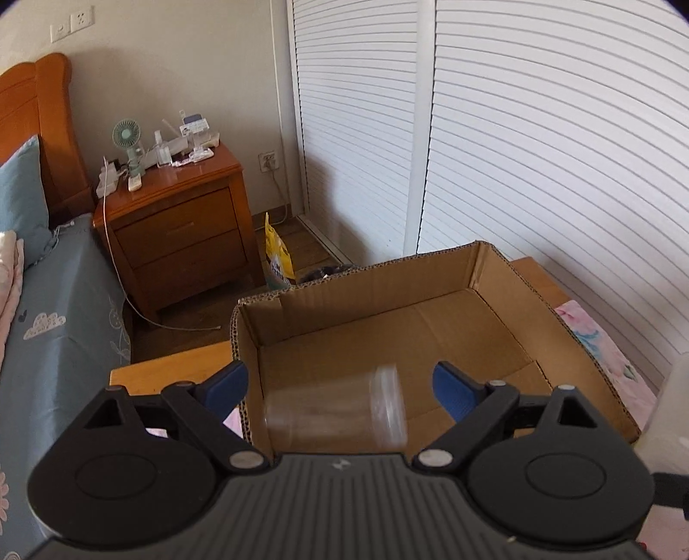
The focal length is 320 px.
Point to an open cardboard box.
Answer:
(572, 331)

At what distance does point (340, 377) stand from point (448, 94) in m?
0.530

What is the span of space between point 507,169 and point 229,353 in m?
0.497

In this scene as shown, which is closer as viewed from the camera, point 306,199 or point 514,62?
point 514,62

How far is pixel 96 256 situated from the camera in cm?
69.8

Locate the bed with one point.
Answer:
[55, 309]

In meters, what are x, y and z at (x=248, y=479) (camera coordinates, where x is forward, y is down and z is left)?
(0.053, 0.037, 0.018)

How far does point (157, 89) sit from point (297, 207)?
2.763 feet

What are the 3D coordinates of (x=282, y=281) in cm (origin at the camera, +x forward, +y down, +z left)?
(93.4, -2.2, 17.4)

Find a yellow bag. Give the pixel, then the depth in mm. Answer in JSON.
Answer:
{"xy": [277, 254], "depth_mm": 894}

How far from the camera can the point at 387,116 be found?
0.699 m

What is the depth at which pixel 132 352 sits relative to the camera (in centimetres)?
85.7

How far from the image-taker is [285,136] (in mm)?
1228

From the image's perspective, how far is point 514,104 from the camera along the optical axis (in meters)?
0.386

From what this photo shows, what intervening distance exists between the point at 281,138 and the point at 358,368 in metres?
1.235

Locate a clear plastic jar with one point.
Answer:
(340, 414)

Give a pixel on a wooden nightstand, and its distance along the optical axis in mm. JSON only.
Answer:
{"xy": [181, 232], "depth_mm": 869}

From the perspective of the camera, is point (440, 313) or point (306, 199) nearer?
point (440, 313)

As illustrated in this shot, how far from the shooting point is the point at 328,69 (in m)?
0.832

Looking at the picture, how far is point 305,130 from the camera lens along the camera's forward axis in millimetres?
1153

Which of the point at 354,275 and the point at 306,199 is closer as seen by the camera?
the point at 354,275

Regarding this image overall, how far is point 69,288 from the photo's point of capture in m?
0.523
